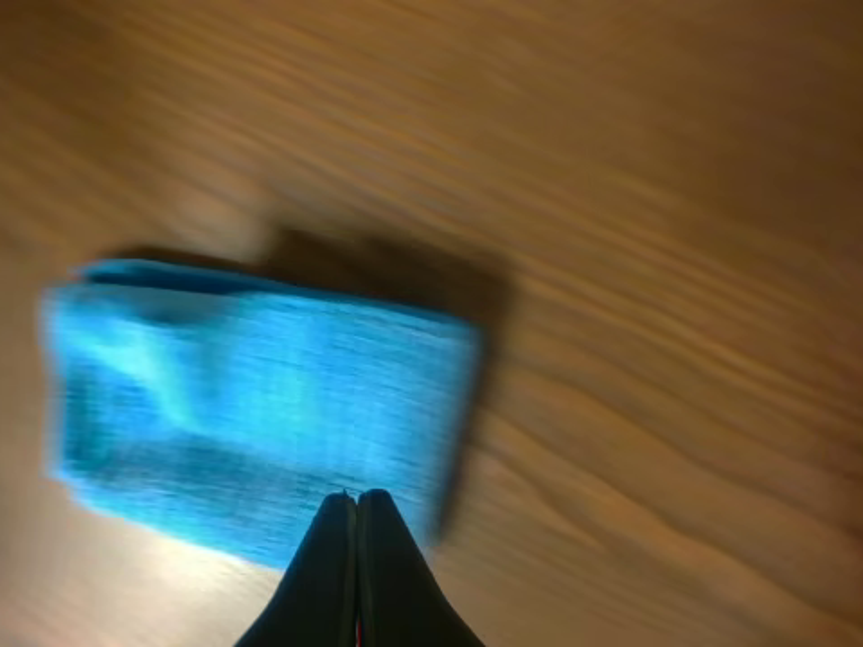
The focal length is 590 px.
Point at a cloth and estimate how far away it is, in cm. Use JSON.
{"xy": [258, 405], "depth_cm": 21.9}
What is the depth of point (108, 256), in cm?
25.0
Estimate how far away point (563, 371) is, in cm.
21.4
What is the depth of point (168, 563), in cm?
27.0
